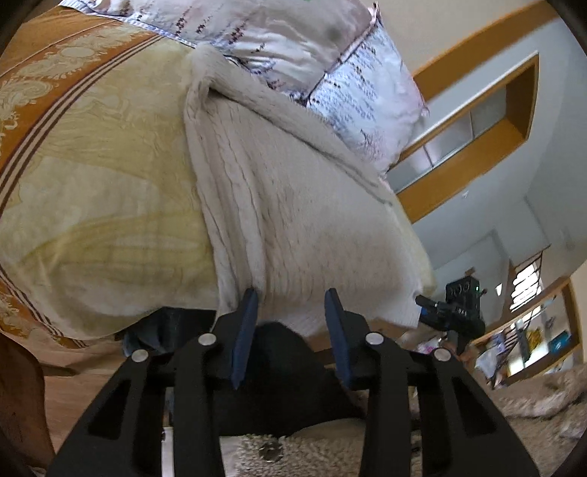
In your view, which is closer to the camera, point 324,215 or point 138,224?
point 138,224

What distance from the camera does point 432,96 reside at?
0.70 meters

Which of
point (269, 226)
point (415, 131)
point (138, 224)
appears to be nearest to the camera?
point (138, 224)

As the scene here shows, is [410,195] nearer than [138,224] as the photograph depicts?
No

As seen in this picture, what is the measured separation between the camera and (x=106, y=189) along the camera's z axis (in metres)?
0.08

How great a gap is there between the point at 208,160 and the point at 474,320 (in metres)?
0.48

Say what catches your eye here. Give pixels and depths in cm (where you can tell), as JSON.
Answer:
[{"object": "satiny pillow", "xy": [294, 35]}, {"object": "shaggy beige rug", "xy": [312, 450]}, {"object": "wooden wall niche", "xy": [482, 118]}, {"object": "knit garment", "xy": [278, 205], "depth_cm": 17.3}]

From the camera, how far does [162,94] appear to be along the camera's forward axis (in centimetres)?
14.7

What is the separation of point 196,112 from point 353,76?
0.49m

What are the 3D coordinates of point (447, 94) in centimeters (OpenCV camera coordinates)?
(66.9, -62.6, 69.6)

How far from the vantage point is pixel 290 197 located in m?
0.19

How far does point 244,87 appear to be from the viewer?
249 millimetres

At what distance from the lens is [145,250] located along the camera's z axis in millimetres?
89

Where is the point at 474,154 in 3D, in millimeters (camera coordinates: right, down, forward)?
(1618, -757, 1502)

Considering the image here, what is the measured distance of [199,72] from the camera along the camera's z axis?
188 mm

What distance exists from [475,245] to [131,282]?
5118 millimetres

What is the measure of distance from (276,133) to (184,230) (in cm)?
19.7

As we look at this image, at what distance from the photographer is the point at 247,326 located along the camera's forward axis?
90 mm
